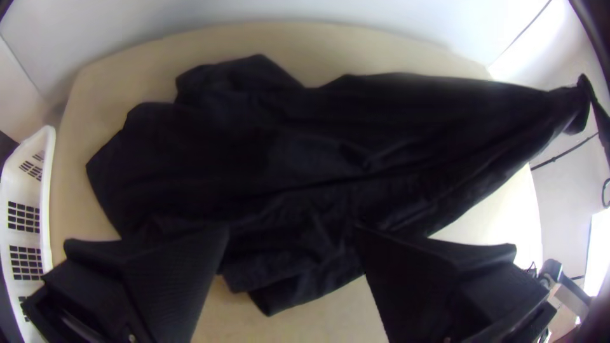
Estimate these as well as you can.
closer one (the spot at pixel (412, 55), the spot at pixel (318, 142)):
spot at pixel (318, 142)
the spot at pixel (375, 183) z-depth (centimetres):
24.6
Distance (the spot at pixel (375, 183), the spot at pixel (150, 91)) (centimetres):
35.0
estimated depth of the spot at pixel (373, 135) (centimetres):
26.4
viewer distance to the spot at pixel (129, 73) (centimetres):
28.0
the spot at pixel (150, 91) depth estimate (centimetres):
27.4
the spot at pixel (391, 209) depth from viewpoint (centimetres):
23.8
